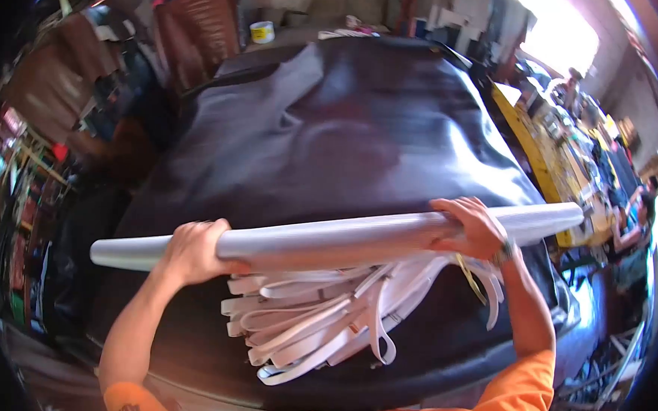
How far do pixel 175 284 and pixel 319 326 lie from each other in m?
0.248

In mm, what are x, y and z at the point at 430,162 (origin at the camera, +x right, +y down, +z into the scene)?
(230, -97, 483)

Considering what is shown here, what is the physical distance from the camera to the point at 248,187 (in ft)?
1.456

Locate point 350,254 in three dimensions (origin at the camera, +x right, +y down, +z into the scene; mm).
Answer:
(34, 78, 358)

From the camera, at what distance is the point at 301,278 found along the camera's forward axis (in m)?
0.375

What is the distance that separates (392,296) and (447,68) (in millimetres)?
910

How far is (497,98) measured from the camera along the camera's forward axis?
1130 mm

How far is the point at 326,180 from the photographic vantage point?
44.1cm

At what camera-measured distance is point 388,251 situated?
1.171 ft

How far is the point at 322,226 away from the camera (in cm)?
35.1

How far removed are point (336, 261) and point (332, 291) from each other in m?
0.069

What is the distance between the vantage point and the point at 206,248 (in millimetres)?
312

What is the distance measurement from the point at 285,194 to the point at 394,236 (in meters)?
0.208

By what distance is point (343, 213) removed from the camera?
1.227 feet

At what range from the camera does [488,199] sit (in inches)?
15.90

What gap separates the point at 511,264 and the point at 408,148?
13.96 inches

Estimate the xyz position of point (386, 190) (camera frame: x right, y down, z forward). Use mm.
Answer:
(106, -28, 420)
